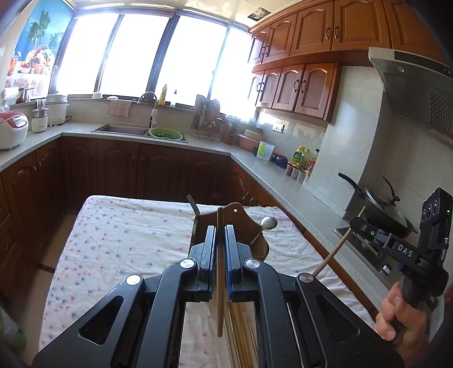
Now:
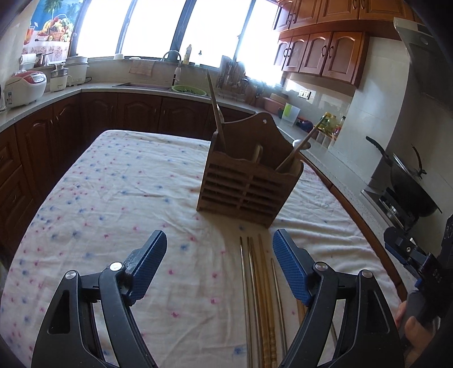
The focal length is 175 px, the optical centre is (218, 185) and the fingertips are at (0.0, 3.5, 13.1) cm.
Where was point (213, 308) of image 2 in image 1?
[207, 356]
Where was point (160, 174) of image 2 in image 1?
[149, 250]
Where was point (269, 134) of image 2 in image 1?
[239, 220]
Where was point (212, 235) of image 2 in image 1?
[199, 304]
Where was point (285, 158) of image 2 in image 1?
[254, 237]
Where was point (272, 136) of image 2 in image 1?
[242, 221]
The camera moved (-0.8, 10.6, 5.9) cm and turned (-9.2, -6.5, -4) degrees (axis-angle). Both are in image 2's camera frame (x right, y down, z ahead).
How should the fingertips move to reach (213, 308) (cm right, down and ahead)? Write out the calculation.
Same point in image 1: (207, 356)
Lens distortion: too large to triangulate
Depth by eye ≈ 17.0 cm
Right of the camera ≈ -0.5 cm
Down from the camera ≈ 14.4 cm
From the fingertips = (right, down, depth) - fingertips = (-0.5, 14.4, 17.0) - (0.0, 3.5, 13.1) = (-0.5, 10.9, 3.9) cm
Between the fingers? no
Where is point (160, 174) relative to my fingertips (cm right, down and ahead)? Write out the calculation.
Same point in image 1: (149, 250)
Lens distortion: too large to triangulate
Depth by eye ≈ 36.0 cm
Right of the camera ≈ -12.2 cm
Down from the camera ≈ -2.4 cm
From the fingertips = (right, down, depth) - fingertips = (-12.2, -2.4, 36.0) - (0.0, 3.5, 13.1) = (-12.2, -5.9, 22.9) cm
Between the fingers? no
